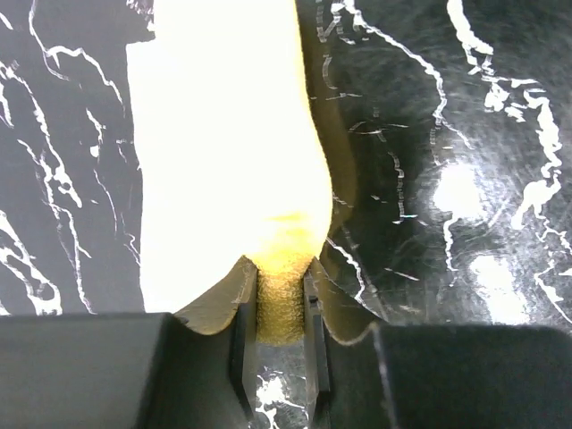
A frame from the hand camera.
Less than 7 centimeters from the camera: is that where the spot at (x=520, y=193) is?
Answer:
No.
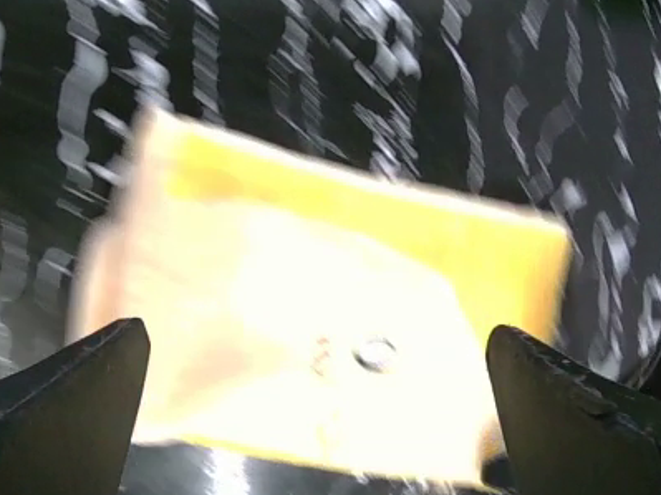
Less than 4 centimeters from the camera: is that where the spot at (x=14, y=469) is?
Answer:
No.
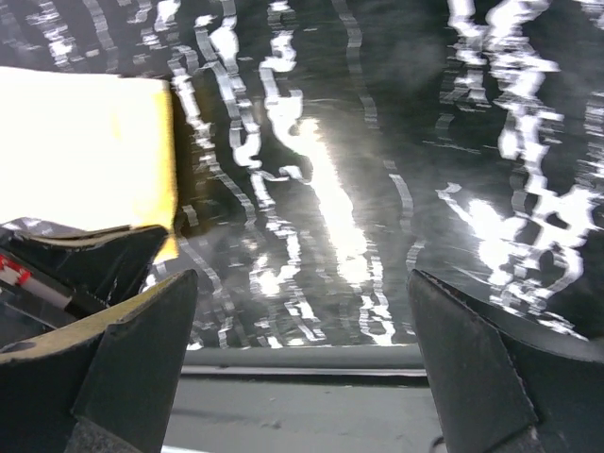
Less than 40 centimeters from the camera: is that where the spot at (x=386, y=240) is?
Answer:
Yes.
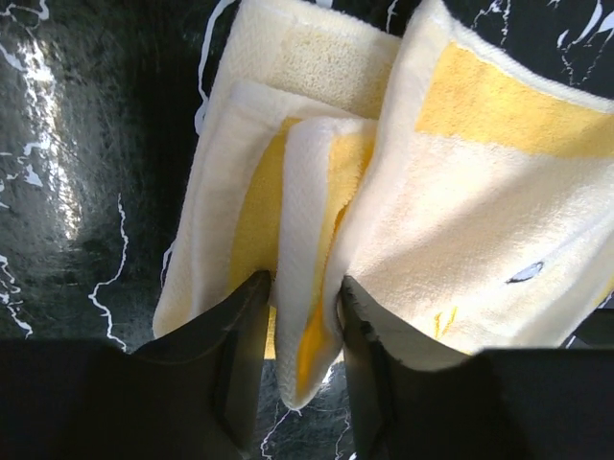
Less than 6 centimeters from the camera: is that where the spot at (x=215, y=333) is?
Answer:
No.
